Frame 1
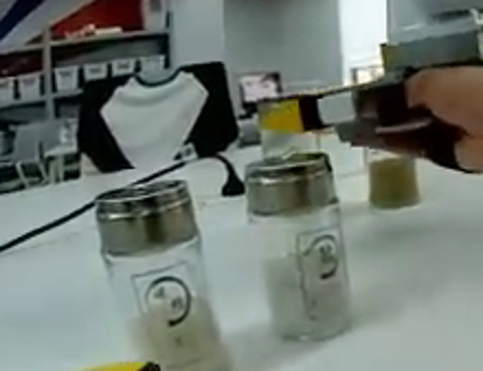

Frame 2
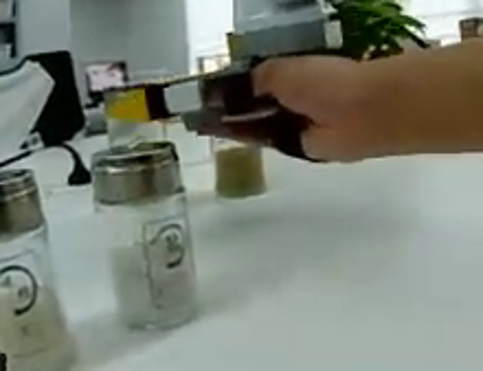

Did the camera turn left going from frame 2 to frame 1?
Yes.
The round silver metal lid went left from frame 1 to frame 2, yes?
Yes.
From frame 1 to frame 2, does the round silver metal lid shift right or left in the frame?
Left.
